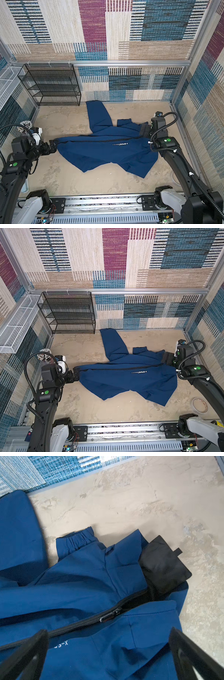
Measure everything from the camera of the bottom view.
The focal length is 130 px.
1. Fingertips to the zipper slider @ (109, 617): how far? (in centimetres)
roughly 12.5 cm
